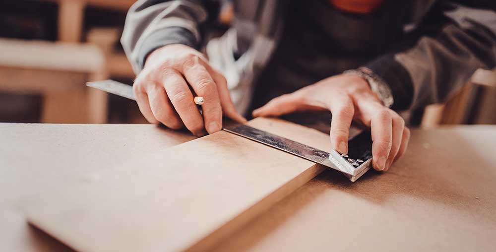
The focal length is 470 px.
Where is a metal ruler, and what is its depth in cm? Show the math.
Pixel: (280, 143)
Edge pixels: (86, 84), (370, 165)
Apparent size = √((370 - 86)² + (165 - 84)²) = 295 px
Real size ≈ 28.4 cm
Distance = focal length · real size / apparent size = 470 · 28.4 / 295 = 45.2 cm
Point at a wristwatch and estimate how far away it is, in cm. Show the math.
Pixel: (374, 84)
Edge pixels: (353, 69), (394, 101)
Apparent size = √((394 - 353)² + (101 - 69)²) = 52 px
Real size ≈ 6.3 cm
Distance = focal length · real size / apparent size = 470 · 6.3 / 52 = 56.9 cm
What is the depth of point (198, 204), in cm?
33.7
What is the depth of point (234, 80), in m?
0.78
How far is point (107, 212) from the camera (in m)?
0.32
